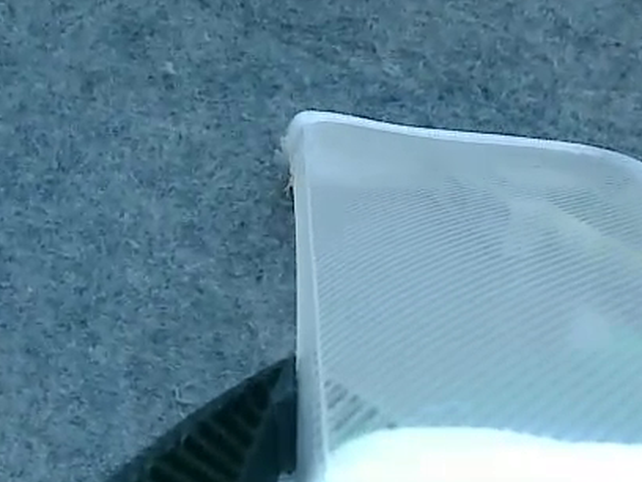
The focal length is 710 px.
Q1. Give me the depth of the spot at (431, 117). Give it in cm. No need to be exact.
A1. 29

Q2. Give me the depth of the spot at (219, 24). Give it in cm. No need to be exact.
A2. 29

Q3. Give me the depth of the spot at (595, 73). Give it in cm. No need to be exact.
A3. 29

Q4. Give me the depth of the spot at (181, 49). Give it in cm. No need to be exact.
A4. 29

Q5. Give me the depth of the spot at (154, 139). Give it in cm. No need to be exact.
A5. 29

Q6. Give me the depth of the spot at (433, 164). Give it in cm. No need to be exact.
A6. 27

